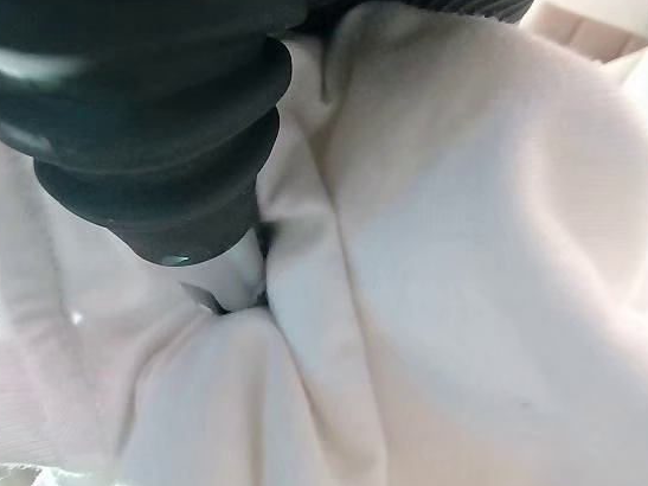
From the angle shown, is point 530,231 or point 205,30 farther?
point 530,231

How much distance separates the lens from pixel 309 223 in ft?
0.27

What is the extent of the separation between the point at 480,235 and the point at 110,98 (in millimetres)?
73

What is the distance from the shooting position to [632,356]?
0.08 metres

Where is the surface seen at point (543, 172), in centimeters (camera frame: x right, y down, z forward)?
(4.9, -1.6, 8.5)

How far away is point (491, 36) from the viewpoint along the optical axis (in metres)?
0.08

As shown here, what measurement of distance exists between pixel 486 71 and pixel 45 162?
8.8 cm

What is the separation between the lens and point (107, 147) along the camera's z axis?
5.5 cm

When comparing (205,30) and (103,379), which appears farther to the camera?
(103,379)

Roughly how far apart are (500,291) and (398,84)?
0.170 feet

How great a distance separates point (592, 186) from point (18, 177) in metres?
0.13

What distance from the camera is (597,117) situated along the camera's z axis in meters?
0.09

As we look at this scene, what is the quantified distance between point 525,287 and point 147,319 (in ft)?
0.29

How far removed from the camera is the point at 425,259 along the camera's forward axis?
8.4 centimetres

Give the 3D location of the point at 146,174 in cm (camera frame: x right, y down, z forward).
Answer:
(-3.0, -1.2, 6.4)

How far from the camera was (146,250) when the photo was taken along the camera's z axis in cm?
7.4

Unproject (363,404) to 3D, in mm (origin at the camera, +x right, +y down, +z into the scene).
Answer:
(9, 37, 86)

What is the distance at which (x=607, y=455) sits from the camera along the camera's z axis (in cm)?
9.0

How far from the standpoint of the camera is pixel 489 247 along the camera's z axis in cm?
8.3

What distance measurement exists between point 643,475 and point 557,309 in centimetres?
5.0
